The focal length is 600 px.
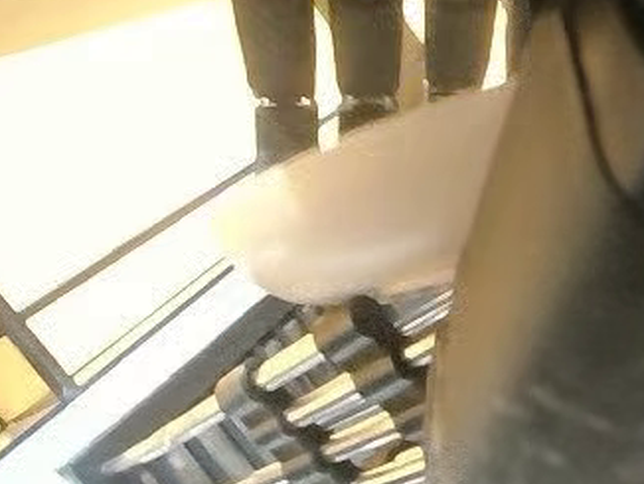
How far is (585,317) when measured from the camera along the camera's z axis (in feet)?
0.197

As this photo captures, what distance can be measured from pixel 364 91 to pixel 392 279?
1.96 inches

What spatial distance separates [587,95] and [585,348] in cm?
2.8

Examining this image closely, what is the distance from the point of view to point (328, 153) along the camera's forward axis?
0.312 ft

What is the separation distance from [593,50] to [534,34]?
1.2 centimetres

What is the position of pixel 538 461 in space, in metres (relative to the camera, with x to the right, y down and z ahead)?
(0.028, 0.028, 0.077)

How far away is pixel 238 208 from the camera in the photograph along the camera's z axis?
0.359 ft

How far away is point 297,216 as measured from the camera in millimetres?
103

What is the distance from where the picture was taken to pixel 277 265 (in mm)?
107

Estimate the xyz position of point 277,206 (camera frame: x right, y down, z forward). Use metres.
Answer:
(-0.007, -0.006, 0.105)

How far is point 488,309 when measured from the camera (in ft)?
0.238

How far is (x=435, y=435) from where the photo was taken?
0.313 feet

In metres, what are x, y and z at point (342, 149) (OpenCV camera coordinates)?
(0.003, -0.015, 0.094)

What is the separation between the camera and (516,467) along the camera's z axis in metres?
0.080

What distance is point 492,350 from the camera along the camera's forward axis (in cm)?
7.4
